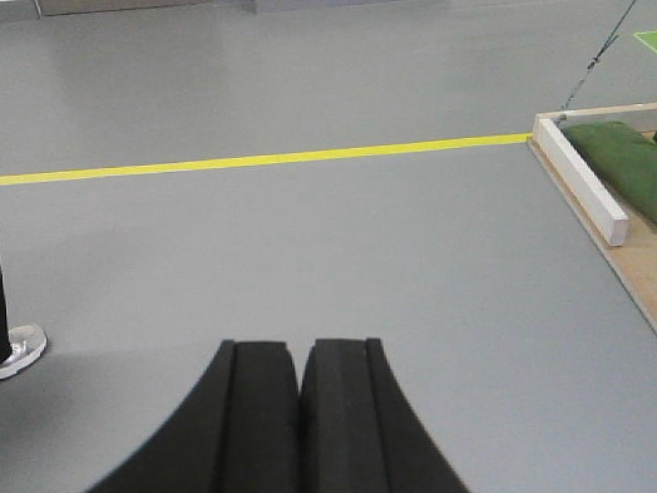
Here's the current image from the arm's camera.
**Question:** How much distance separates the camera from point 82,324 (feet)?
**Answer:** 4.5ft

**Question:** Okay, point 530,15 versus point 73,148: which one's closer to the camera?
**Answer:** point 73,148

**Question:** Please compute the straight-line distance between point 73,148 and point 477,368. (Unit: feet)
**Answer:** 5.0ft

